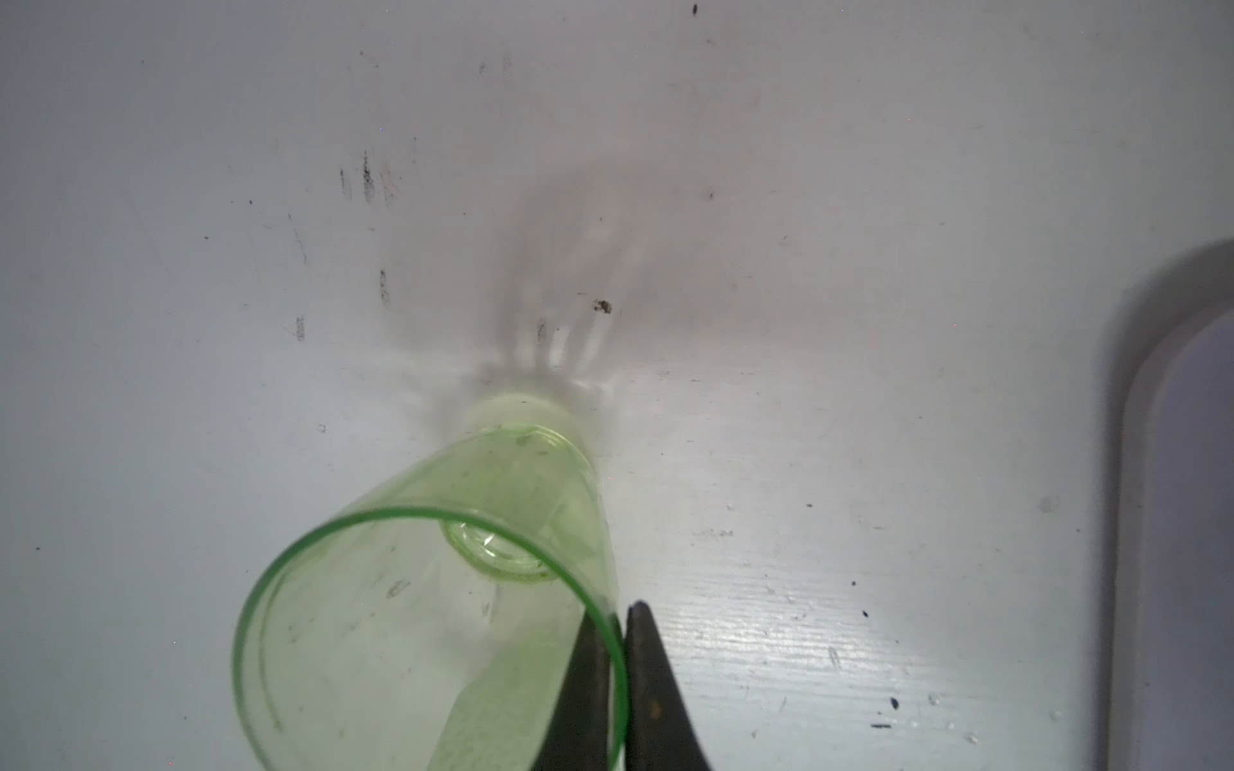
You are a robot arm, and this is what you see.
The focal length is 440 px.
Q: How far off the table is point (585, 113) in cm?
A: Its height is 0 cm.
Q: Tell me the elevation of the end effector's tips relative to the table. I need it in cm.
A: The drop is 6 cm.
